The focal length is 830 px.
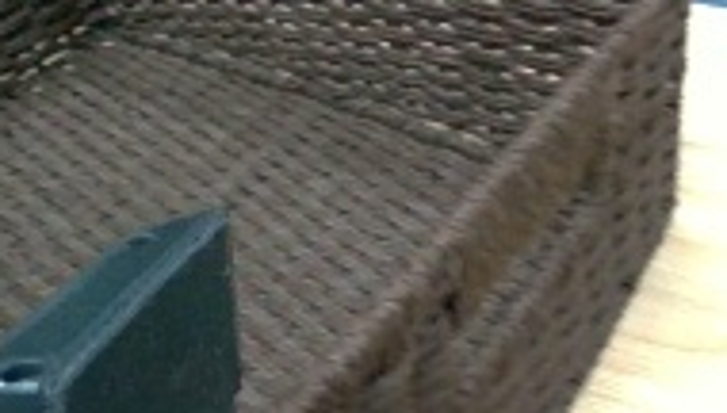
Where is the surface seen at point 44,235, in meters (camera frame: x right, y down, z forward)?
(-0.145, 0.014, 0.409)

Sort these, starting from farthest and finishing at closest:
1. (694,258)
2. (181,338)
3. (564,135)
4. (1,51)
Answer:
1. (1,51)
2. (694,258)
3. (564,135)
4. (181,338)

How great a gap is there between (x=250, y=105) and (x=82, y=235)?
0.366 feet

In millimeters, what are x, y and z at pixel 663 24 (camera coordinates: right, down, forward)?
(97, -59, 258)

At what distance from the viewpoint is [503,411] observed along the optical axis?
23.1 cm

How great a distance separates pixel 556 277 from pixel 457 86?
0.527ft

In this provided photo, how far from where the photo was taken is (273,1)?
0.430 metres

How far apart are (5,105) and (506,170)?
0.390 meters

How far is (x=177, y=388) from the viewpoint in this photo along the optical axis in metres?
0.081

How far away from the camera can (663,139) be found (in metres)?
0.301

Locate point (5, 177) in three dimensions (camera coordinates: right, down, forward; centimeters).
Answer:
(-17.8, -1.4, 45.0)

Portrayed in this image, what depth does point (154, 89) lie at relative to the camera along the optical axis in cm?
49.2

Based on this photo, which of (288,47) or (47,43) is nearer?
(288,47)

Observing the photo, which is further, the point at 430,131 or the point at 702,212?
the point at 430,131

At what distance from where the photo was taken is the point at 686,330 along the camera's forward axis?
29.7 centimetres

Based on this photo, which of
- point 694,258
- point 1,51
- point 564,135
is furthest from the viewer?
point 1,51

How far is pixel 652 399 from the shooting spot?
27.7 centimetres

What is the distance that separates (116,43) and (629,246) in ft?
1.203

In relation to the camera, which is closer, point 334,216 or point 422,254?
point 422,254

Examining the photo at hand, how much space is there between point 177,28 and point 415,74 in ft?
0.562

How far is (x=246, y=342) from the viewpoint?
0.332 meters

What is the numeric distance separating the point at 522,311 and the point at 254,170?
0.713ft

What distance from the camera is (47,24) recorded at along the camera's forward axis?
0.514 m
